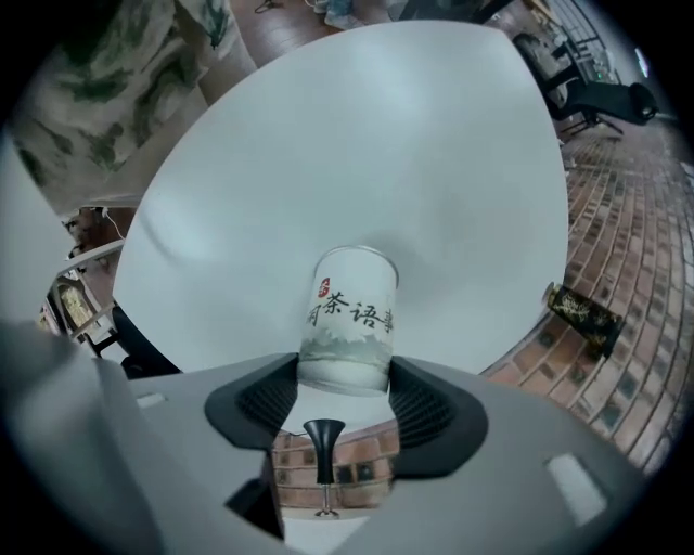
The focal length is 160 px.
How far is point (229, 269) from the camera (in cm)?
13.9
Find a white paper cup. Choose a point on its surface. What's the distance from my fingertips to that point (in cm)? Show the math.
Where the fingertips would meet: at (336, 352), depth ≈ 10.7 cm
White paper cup: at (345, 353), depth ≈ 8.5 cm
Forward = object depth - fingertip depth = 8.5 - 10.7 = -2.2 cm
Right of the fingertips ≈ 0.6 cm
Down from the fingertips ≈ -0.9 cm
Distance = √(forward² + right² + down²) = √((-2.2)² + 0.6² + (-0.9)²) = 2.5 cm
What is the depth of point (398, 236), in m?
0.144
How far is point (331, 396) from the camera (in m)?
0.239
